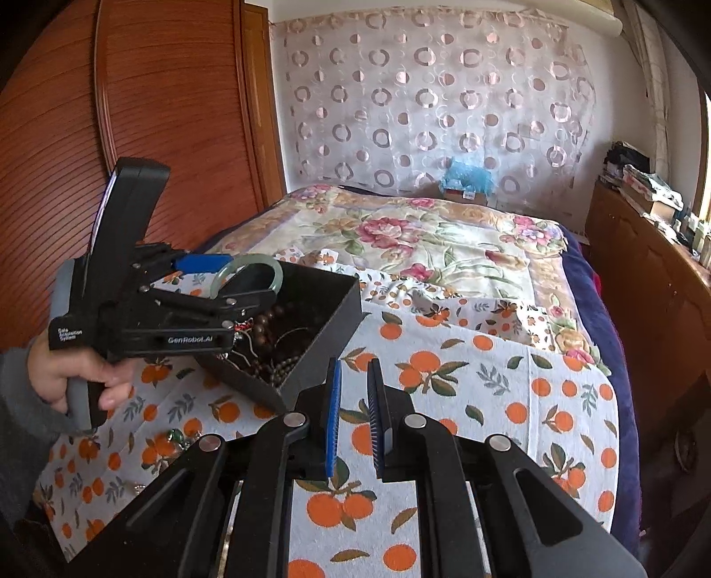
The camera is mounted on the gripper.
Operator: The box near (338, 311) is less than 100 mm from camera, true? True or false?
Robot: False.
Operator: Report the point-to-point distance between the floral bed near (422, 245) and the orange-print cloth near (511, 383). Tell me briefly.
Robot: Around 811 mm, point to point.
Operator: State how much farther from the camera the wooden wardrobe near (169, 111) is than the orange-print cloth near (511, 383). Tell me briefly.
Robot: About 449 mm further away.
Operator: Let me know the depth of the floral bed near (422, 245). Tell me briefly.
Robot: Roughly 966 mm.
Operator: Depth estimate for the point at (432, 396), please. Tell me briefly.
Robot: It's about 212 mm away.
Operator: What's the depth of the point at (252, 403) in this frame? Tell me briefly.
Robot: That's 216 mm.
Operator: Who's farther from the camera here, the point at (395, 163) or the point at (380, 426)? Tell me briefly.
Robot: the point at (395, 163)
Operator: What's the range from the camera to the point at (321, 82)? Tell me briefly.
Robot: Maybe 1576 mm.
